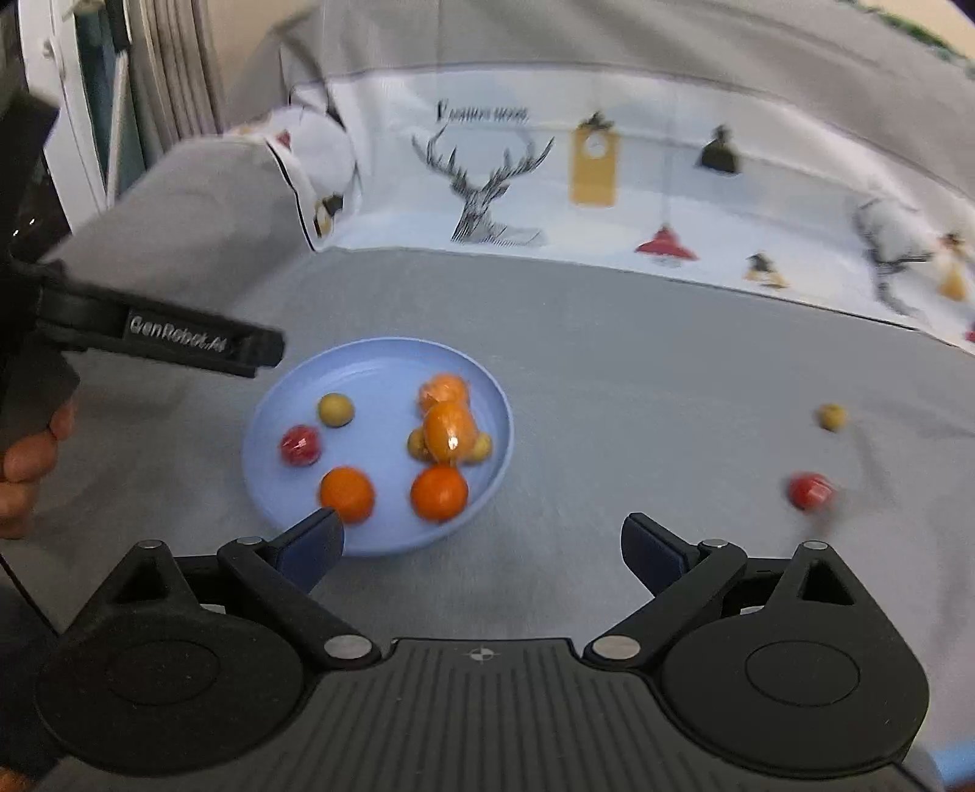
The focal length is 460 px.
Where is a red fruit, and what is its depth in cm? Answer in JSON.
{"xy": [299, 443], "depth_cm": 31.6}
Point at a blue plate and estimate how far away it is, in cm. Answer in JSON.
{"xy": [381, 372], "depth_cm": 38.5}
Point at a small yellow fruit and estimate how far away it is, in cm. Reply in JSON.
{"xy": [336, 408], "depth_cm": 34.3}
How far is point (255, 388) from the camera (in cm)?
38.4
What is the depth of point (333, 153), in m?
0.54
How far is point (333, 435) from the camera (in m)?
0.34
